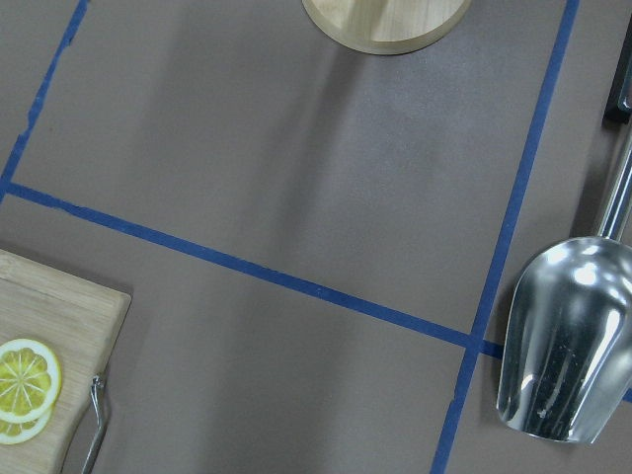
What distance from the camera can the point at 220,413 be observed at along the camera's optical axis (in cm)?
34.4

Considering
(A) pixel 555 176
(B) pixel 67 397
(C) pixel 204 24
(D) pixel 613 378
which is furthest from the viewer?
(C) pixel 204 24

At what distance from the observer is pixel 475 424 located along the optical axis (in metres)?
0.335

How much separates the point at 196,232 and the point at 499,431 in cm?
27.3

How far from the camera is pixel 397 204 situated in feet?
1.182

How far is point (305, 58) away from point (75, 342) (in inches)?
11.28

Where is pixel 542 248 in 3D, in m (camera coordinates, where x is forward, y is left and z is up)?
(0.350, -0.173, -0.010)

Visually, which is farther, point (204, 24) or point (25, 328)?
point (204, 24)

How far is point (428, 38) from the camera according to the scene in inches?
14.66

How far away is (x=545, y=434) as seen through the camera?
315 millimetres

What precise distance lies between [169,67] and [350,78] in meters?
0.153

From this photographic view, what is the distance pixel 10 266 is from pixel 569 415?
1.387 ft

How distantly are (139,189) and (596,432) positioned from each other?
38.0 centimetres

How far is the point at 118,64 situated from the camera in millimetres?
387

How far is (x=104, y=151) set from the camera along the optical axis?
1.236ft

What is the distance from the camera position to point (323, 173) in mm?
366

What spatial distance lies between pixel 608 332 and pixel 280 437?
0.794 feet

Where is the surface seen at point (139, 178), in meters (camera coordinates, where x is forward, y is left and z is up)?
(0.372, 0.145, 0.047)

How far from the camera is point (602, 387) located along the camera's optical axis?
0.308 metres

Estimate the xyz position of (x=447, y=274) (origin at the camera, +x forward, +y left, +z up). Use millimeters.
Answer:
(351, -100, -30)

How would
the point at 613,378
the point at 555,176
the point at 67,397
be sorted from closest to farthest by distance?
1. the point at 613,378
2. the point at 67,397
3. the point at 555,176

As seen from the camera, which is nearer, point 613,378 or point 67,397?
point 613,378
